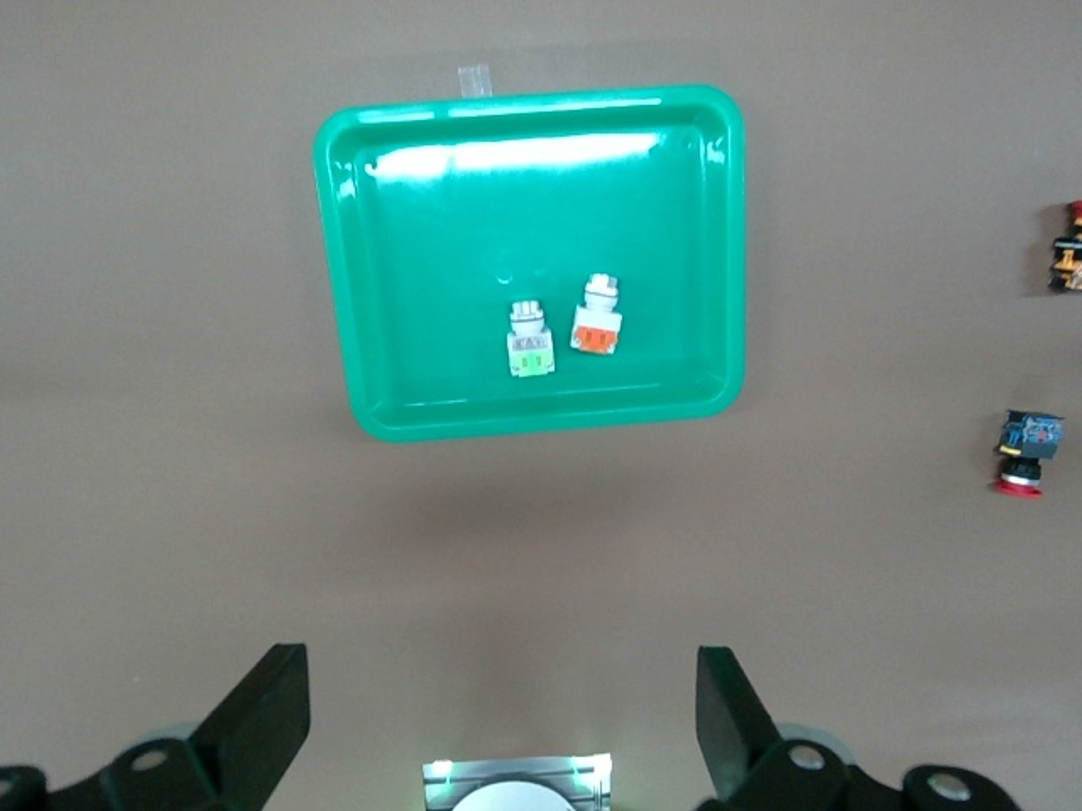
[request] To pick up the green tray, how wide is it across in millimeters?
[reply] 329 mm
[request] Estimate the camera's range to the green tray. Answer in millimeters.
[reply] 536 mm
